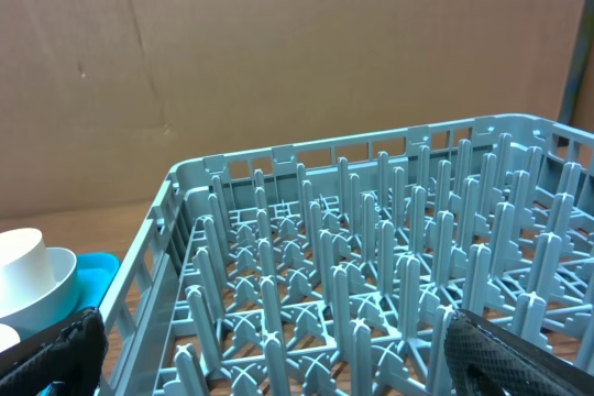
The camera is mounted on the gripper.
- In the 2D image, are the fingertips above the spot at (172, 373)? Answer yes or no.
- Yes
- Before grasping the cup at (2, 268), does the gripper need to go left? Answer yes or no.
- Yes
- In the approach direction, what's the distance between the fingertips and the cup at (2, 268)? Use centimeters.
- 19.7 centimeters
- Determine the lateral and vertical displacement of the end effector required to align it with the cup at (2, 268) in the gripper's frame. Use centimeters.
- Left by 25.3 centimeters / down by 12.6 centimeters
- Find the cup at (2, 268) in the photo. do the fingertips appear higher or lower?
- Lower
